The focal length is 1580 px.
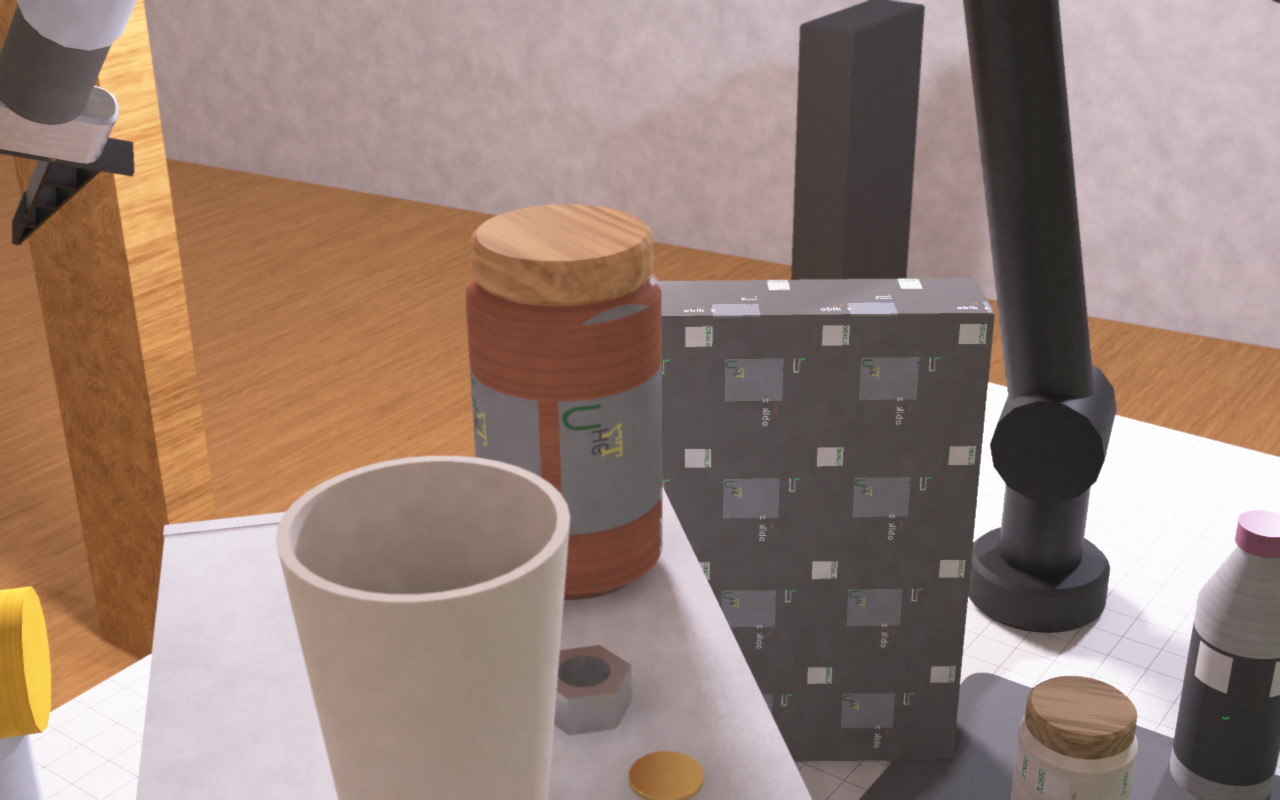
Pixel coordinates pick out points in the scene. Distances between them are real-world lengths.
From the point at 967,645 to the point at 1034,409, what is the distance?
0.556 ft

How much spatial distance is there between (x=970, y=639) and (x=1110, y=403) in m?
0.184

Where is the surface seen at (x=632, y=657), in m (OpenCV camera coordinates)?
(-0.002, 0.084, 0.514)

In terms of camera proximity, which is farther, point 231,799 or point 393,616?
point 231,799

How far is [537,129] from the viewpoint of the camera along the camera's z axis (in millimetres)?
4298

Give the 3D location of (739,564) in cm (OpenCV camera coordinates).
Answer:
(5.6, 9.3, 89.3)

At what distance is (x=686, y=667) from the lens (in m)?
0.509

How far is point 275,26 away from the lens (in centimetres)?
459.0

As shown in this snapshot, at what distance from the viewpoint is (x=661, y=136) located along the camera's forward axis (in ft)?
13.530

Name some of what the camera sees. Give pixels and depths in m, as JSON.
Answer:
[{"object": "nut", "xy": [591, 690], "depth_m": 0.475}, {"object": "box", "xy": [834, 493], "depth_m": 0.873}]

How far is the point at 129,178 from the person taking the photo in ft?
6.929

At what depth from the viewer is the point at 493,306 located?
0.505 m

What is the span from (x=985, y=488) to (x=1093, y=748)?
0.481 metres

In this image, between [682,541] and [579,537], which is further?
[682,541]

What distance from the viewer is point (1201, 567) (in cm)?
115.3

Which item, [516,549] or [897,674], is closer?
[516,549]

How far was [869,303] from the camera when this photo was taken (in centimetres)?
84.2

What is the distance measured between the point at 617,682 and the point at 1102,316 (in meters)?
3.460
